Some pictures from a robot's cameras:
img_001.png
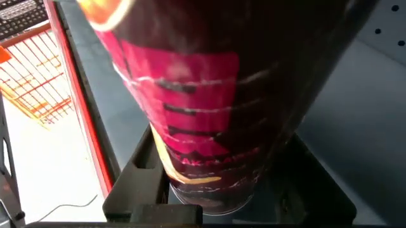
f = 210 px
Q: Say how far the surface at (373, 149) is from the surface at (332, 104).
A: Just about 0.046 m.
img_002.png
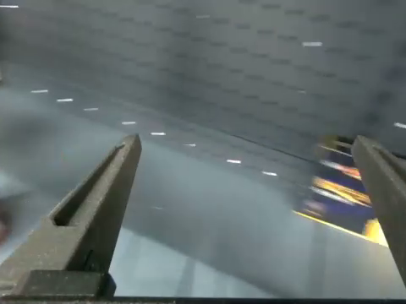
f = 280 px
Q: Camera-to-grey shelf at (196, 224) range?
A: About 0.338 m.
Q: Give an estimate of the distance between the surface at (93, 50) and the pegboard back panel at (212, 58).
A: It's about 0.172 m.
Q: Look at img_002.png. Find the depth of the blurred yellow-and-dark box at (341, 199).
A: Close to 0.300 m.
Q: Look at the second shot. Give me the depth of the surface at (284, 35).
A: About 0.297 m from the camera.
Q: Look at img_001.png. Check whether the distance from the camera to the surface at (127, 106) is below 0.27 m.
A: yes
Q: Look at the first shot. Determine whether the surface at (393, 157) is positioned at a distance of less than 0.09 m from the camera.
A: no
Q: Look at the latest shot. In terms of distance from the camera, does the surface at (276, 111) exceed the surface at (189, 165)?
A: no
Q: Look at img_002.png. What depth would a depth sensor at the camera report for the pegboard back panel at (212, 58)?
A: It's about 0.330 m away.
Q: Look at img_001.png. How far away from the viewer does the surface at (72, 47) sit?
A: 0.221 m from the camera.
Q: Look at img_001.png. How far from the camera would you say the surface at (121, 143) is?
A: Somewhere near 0.161 m.
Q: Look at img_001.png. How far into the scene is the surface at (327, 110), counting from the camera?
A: That's 0.178 m.
